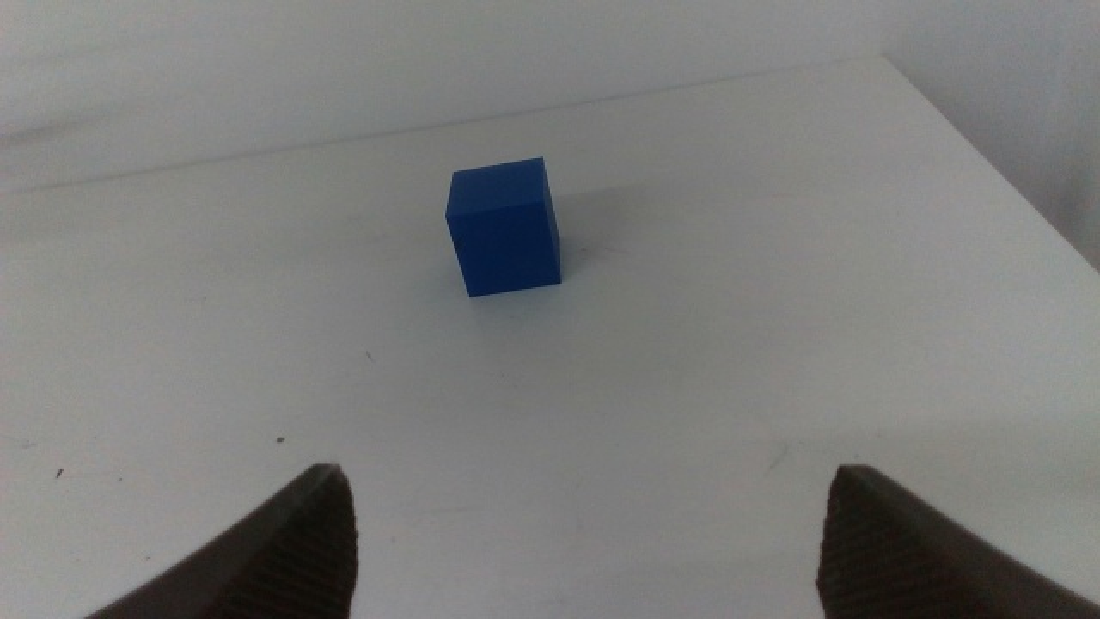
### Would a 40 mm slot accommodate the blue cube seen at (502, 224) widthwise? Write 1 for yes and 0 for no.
0

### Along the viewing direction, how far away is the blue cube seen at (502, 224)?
~15.6 in.

